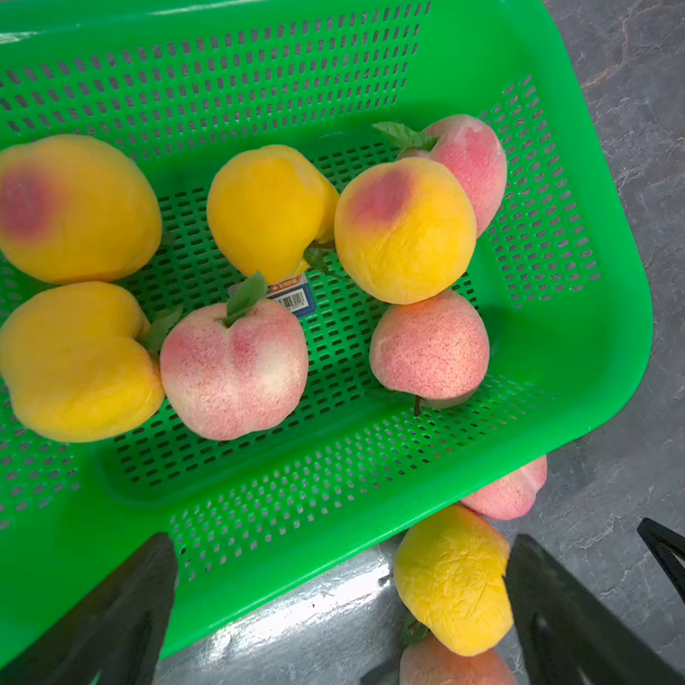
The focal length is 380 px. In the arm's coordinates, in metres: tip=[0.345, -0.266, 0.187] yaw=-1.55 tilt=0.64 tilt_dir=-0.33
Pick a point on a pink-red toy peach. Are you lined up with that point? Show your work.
Pink-red toy peach: at (431, 346)
Going straight down, the gripper lands at: (273, 453)
Gap right in the picture ≈ 0.082 m
Gap up in the picture ≈ 0.061 m
Picture right, in the arm's axes = (cos(yaw), sin(yaw)) = (cos(-1.55), sin(-1.55)) = (0.021, -1.000)
Picture up, in the arm's axes = (-sin(yaw), cos(yaw)) = (1.000, 0.021)
Move = gap right * picture right + gap up * picture up = 0.082 * (0.021, -1.000) + 0.061 * (1.000, 0.021) = (0.063, -0.081) m
New position = tip + move = (0.345, -0.266) + (0.063, -0.081) = (0.408, -0.347) m
Length of the move = sqrt(0.063^2 + (-0.081)^2) = 0.103 m
Lined up (within 0.02 m)? 0.103 >= 0.02, so no
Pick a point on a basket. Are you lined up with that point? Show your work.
Basket: at (9, 517)
Going straight down, the gripper lands at: (273, 453)
Gap right in the picture ≈ -0.122 m
Gap up in the picture ≈ -0.013 m
Picture right, in the arm's axes = (cos(yaw), sin(yaw)) = (cos(-1.55), sin(-1.55)) = (0.021, -1.000)
Picture up, in the arm's axes = (-sin(yaw), cos(yaw)) = (1.000, 0.021)
Move = gap right * picture right + gap up * picture up = -0.122 * (0.021, -1.000) + (-0.013) * (1.000, 0.021) = (-0.016, 0.122) m
New position = tip + move = (0.345, -0.266) + (-0.016, 0.122) = (0.329, -0.144) m
Length of the move = sqrt((-0.016)^2 + 0.122^2) = 0.123 m
Lined up (within 0.02 m)? 0.123 >= 0.02, so no
